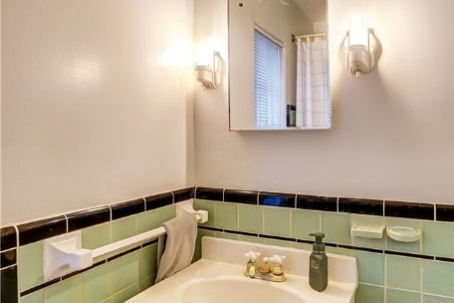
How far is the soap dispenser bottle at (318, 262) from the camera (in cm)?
120.3
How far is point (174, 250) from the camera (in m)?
1.364
